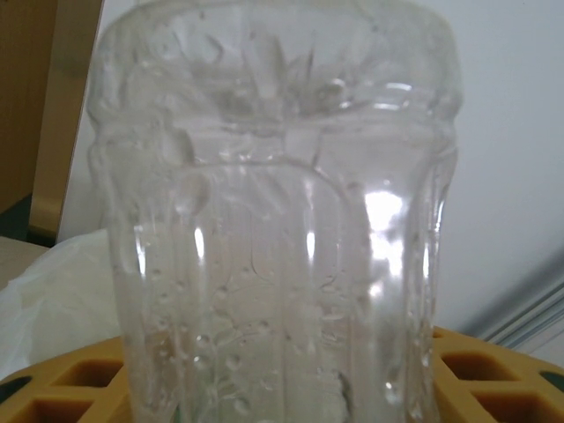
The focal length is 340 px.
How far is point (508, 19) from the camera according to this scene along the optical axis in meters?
0.464

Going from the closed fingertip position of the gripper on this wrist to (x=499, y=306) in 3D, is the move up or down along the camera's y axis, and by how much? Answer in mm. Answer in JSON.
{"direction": "down", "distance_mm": 207}

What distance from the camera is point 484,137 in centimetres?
57.9

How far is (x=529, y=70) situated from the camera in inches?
20.20

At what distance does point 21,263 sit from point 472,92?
2.522 feet

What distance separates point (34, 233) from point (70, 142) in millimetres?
207

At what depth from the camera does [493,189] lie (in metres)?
0.647

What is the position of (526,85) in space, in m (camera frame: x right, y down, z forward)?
(0.387, -0.192, 0.530)

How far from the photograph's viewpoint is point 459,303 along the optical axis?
0.851m

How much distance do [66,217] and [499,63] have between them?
2.431ft

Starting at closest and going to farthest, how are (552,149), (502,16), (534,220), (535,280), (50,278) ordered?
(50,278)
(502,16)
(552,149)
(534,220)
(535,280)

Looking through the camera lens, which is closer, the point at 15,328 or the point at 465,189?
the point at 15,328

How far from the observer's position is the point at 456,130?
0.566 m

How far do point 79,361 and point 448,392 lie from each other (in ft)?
0.235

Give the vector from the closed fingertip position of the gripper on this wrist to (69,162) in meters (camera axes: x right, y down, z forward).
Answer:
(-0.329, -0.107, 0.439)

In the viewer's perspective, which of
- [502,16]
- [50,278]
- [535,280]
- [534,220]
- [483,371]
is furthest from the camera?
[535,280]

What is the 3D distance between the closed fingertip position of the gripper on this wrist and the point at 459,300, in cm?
89.5

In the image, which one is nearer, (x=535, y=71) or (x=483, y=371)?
(x=483, y=371)

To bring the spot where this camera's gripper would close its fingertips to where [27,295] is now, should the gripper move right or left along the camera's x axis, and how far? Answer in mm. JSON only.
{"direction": "left", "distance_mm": 174}

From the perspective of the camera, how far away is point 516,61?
1.644 ft

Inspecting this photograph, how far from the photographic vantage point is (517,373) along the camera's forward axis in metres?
0.061

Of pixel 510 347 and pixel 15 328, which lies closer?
pixel 15 328

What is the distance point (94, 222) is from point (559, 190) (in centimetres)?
88.0

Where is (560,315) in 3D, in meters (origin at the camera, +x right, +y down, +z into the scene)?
(0.607, 0.229, 0.730)

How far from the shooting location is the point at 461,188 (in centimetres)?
63.8

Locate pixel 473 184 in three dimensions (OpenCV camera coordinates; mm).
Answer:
(364, -46, 635)

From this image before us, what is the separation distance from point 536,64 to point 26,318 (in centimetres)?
68.7
